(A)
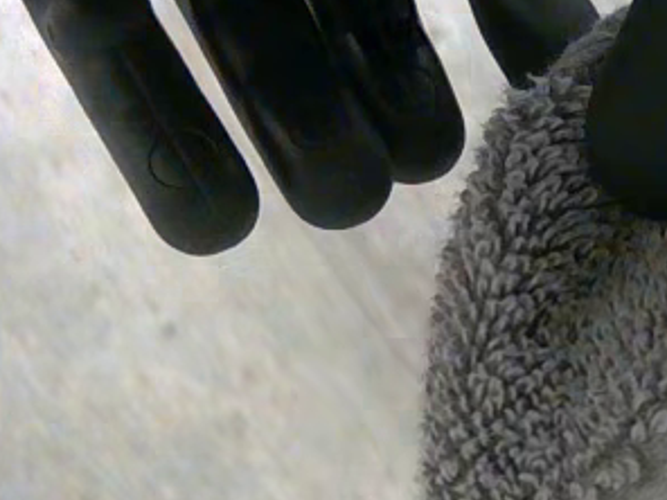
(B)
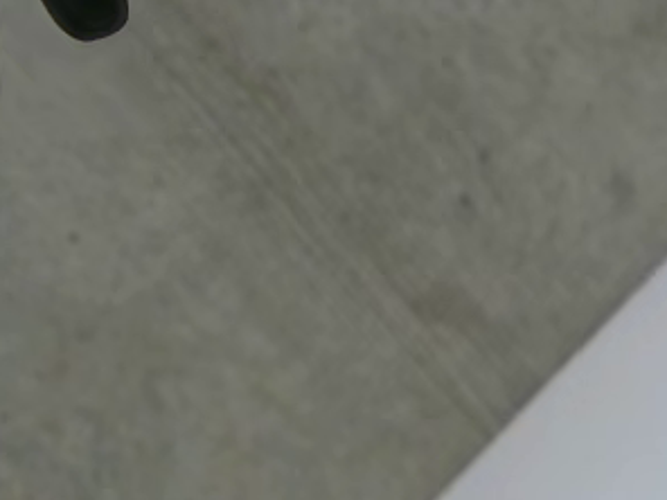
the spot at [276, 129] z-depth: 66 centimeters.
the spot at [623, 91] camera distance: 72 centimeters.
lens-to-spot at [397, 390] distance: 66 centimeters.
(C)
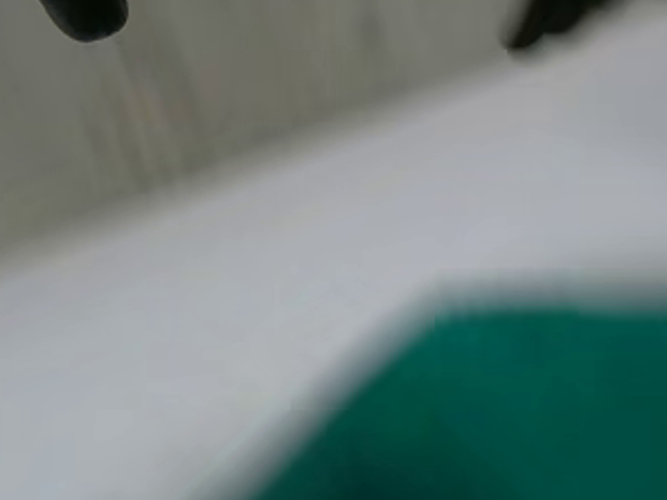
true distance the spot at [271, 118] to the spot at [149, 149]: 10 centimeters.
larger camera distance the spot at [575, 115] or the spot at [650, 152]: The spot at [575, 115].
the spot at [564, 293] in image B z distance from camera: 70 centimeters.
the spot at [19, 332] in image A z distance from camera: 65 centimeters.
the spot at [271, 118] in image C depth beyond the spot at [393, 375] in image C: 40 centimeters.
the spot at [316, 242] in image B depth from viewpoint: 66 centimeters.
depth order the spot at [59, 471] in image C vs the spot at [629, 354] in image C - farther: The spot at [59, 471] in image C.
